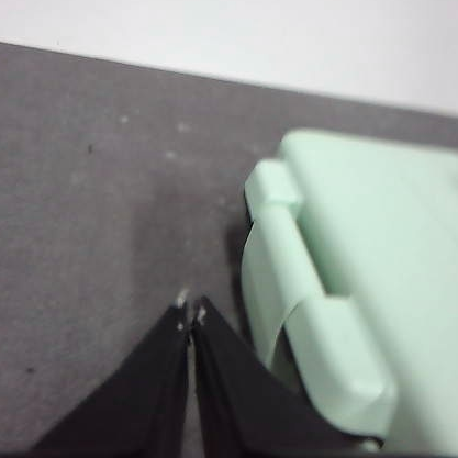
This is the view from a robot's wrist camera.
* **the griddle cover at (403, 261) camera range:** 0.233 metres
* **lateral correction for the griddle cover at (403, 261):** right
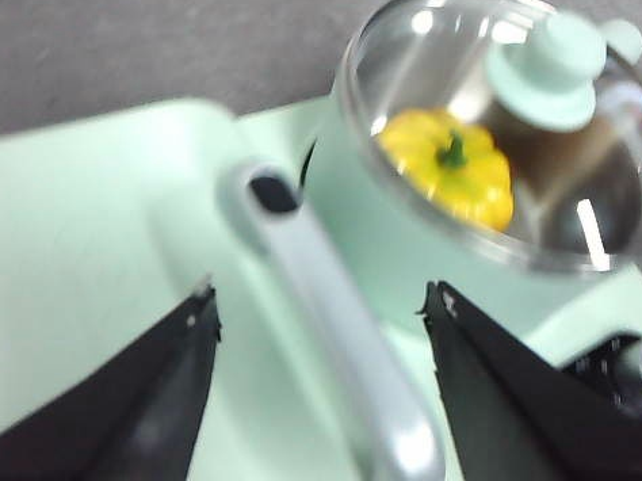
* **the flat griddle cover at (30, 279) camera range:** 0.230 metres
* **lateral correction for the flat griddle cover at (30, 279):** left
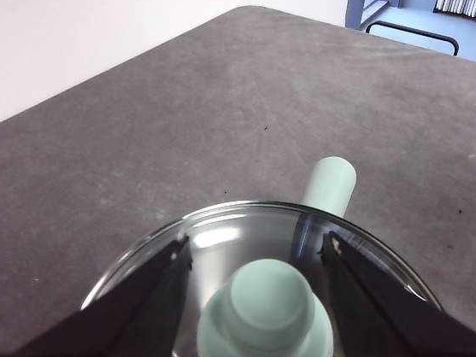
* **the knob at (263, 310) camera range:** 0.127 metres
